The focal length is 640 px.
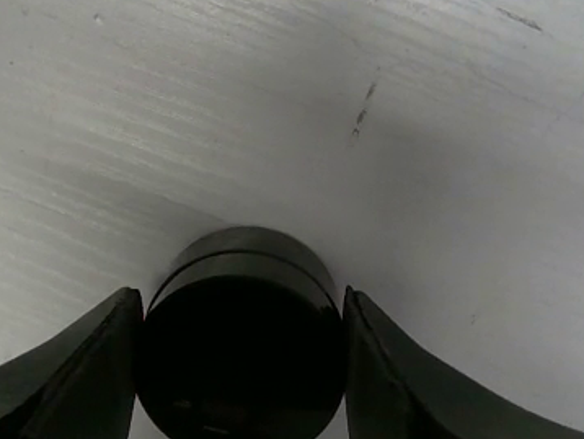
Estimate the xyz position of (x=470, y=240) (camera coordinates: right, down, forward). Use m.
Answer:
(0.043, 0.005, 0.156)

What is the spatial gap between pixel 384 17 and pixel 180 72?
47 mm

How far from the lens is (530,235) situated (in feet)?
0.508

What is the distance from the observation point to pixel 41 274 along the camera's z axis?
16.1cm

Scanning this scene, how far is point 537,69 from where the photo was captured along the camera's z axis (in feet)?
0.470

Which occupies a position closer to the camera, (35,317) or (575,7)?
(575,7)

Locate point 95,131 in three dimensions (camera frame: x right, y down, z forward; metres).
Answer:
(-0.046, -0.021, 0.149)

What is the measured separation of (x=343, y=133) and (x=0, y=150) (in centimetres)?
8.2

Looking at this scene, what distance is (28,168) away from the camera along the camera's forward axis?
6.00 inches

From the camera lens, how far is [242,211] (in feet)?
0.507

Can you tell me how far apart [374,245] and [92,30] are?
0.270ft

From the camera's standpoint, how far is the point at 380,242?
6.15 inches

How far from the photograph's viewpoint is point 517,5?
139 millimetres

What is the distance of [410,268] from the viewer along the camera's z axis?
158 millimetres

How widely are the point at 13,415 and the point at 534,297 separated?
0.127 meters

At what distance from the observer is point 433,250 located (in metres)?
0.157

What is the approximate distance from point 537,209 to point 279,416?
7.7cm

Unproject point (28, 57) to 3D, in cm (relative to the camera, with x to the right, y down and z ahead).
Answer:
(-6.0, -3.7, 14.5)

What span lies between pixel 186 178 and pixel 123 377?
0.168 feet

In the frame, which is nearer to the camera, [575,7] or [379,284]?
[575,7]

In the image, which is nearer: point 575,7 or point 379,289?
point 575,7
